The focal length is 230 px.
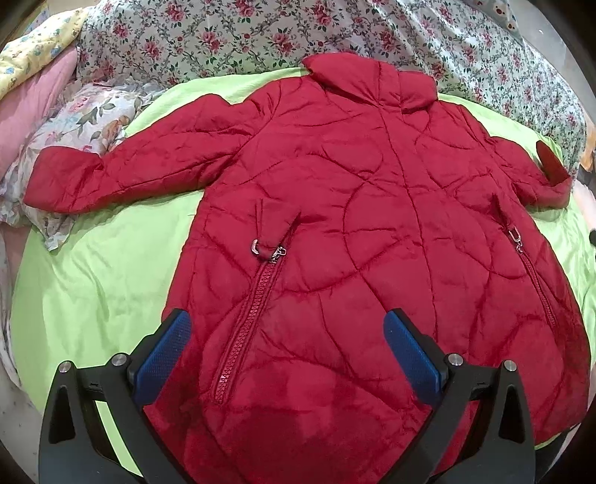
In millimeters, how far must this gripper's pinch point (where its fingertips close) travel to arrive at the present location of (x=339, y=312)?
60

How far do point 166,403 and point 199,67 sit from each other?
56.5cm

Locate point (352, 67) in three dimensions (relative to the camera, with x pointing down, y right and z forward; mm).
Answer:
(-301, 111, 297)

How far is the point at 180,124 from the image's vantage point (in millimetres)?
284

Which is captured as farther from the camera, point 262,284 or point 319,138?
point 319,138

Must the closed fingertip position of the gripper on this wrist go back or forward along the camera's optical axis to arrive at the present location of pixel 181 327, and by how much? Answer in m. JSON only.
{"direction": "back", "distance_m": 0.033}

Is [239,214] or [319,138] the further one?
[319,138]

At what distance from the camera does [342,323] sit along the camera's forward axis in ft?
0.546

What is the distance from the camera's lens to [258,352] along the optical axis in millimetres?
160

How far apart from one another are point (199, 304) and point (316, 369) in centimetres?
10.3

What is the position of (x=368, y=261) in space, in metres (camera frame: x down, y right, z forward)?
(0.015, 0.070, 0.190)

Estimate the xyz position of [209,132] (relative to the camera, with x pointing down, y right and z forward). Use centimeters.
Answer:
(-15.2, -10.7, 27.6)

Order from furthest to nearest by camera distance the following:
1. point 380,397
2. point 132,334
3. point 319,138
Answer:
point 319,138 → point 132,334 → point 380,397

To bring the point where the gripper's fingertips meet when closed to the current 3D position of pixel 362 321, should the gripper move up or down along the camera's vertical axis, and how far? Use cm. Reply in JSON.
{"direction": "down", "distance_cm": 2.6}

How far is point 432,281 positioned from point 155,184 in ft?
1.101

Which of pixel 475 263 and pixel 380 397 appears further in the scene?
pixel 475 263

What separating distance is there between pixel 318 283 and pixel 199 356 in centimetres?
11.2

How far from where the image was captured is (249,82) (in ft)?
1.145

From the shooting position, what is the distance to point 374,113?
0.305 meters

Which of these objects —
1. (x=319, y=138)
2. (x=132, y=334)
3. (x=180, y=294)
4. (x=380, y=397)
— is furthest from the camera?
(x=319, y=138)

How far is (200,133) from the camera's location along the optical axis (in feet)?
0.907

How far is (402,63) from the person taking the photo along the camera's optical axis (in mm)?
339

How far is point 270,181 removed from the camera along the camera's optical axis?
0.790ft

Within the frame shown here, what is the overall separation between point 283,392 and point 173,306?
10.9 centimetres

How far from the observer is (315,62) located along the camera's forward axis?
30.2 centimetres

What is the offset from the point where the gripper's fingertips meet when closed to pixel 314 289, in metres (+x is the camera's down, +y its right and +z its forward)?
(0.002, 0.022, 0.052)

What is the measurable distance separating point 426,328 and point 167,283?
256mm
